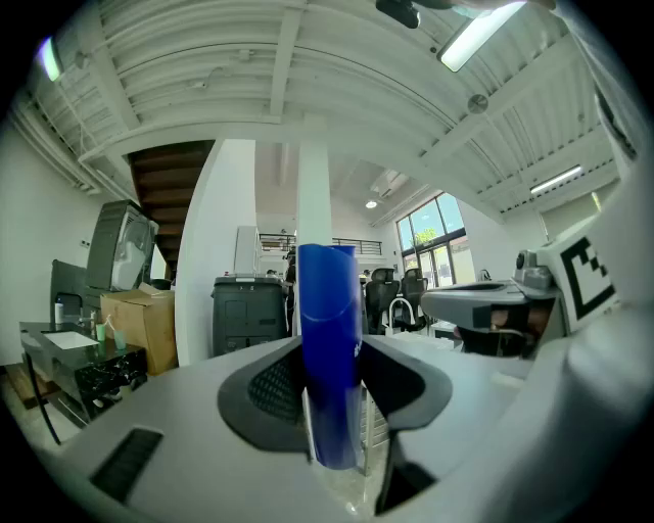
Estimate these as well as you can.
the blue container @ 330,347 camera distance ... 0.08 m.
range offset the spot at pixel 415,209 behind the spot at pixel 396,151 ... 4.65 m.
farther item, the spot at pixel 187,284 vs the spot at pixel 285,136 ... The spot at pixel 285,136.
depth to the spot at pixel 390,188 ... 5.65 m.
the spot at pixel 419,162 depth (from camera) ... 1.73 m.
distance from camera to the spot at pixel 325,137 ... 1.19 m.
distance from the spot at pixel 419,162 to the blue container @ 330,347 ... 2.48 m.
